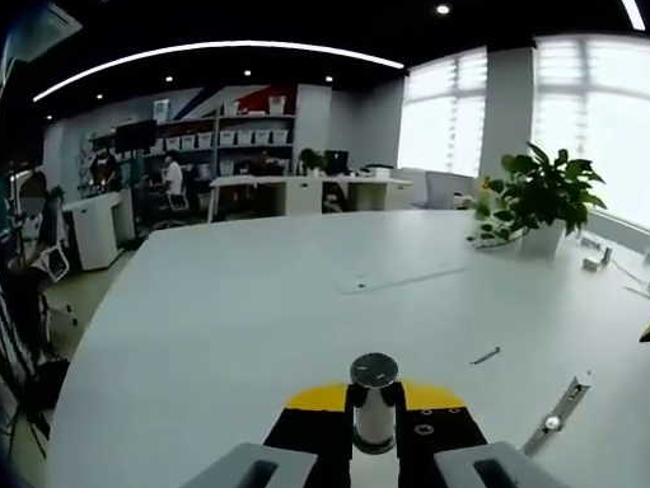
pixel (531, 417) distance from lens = 0.17m.
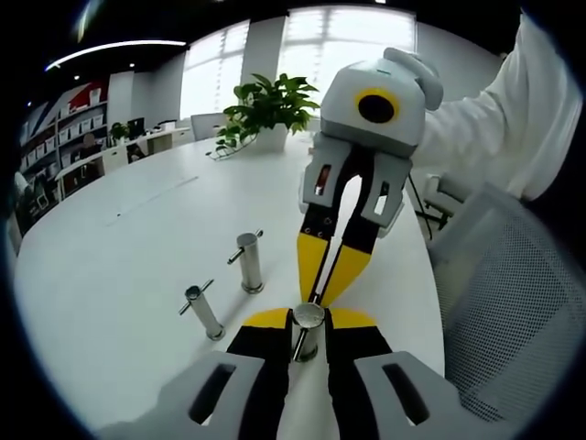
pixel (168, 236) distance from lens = 0.25m.
